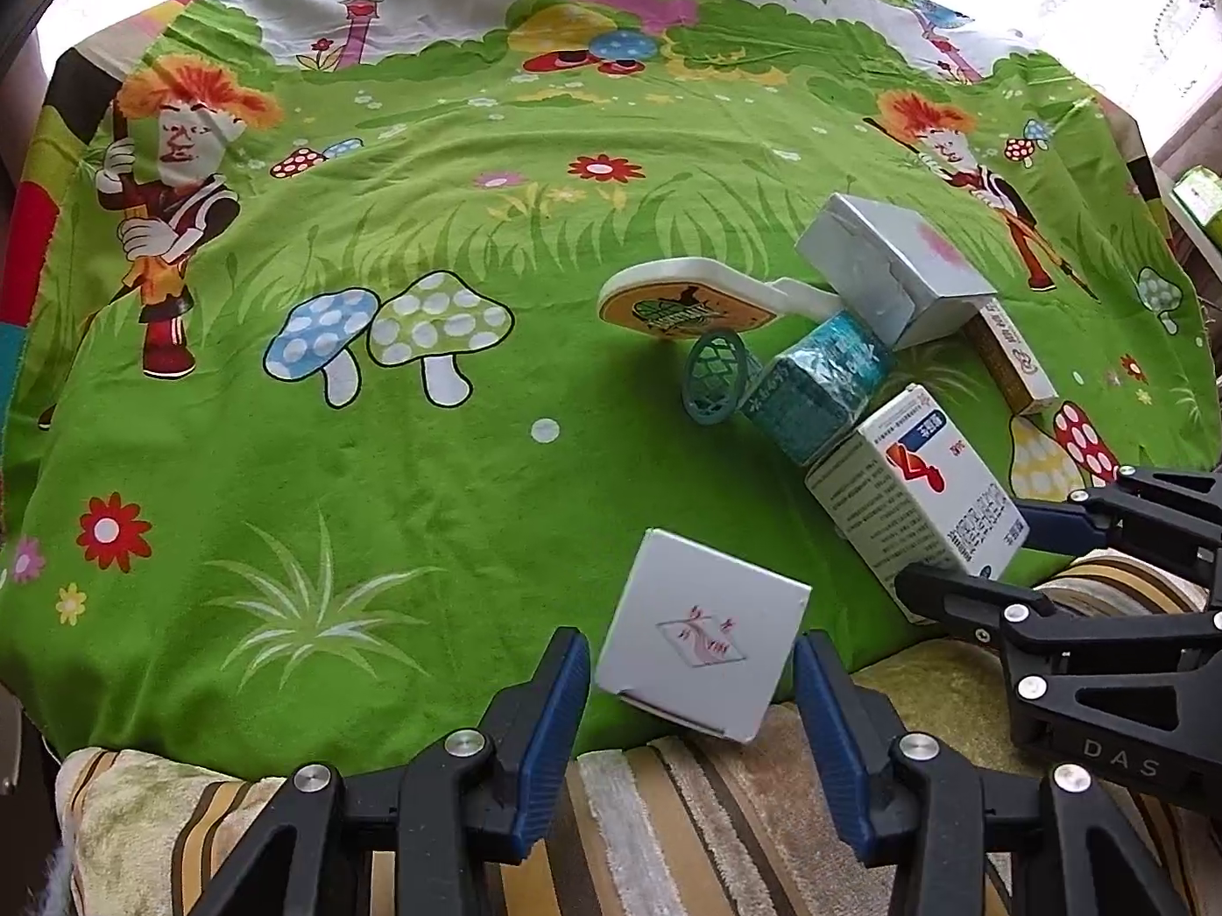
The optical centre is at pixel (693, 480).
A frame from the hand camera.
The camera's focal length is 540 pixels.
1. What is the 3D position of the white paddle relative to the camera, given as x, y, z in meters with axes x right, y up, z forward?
[0.000, 0.061, 0.159]
